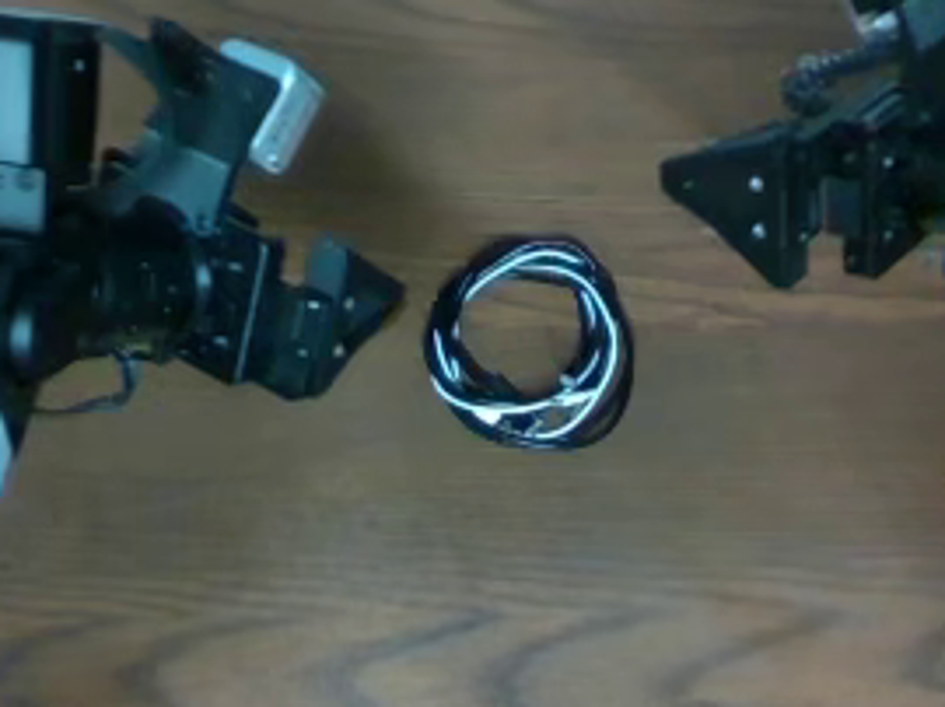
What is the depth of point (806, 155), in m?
0.628
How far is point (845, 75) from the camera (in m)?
0.730
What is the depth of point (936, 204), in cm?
64.1
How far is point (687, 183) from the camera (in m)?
0.691
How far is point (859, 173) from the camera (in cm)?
63.2
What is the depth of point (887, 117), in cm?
63.1
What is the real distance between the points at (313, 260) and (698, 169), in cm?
17.1
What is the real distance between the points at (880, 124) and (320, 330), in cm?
23.5
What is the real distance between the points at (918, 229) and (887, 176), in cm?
4.0
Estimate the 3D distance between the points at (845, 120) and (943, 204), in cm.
5.3
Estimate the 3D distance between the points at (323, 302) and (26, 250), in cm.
15.7
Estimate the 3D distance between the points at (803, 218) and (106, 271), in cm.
27.6
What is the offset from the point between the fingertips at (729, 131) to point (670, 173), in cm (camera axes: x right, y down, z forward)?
-3.3, 2.4, -3.2
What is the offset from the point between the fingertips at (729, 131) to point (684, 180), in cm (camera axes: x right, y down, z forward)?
-2.8, 2.8, -3.7
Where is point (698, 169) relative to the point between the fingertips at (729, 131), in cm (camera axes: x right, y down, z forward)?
-2.4, 2.5, -4.7
